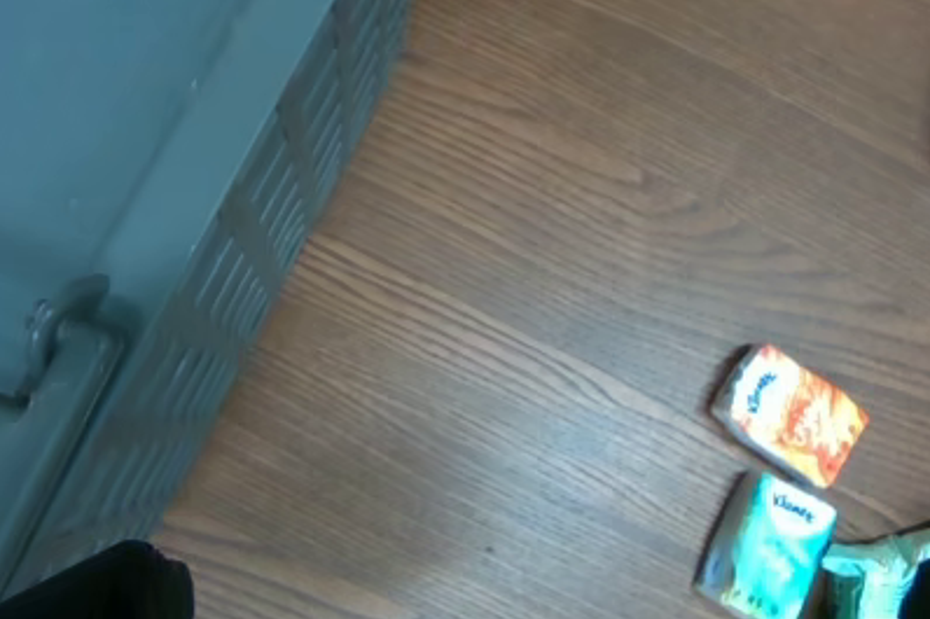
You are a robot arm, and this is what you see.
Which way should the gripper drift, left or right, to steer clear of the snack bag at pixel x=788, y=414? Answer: left
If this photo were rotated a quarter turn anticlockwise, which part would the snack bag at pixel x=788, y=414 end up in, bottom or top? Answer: top
